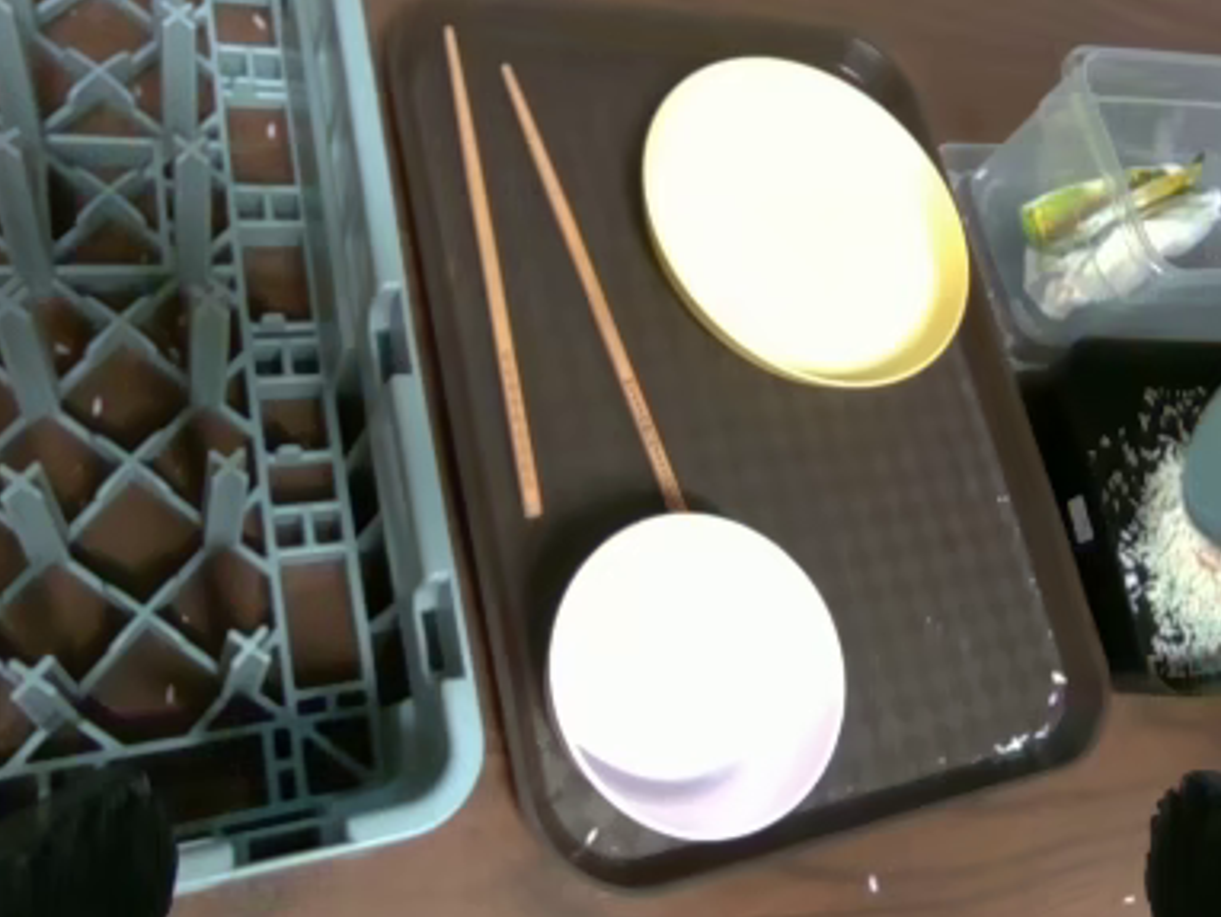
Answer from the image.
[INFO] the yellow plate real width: 187 millimetres
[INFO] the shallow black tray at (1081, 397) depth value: 574 millimetres
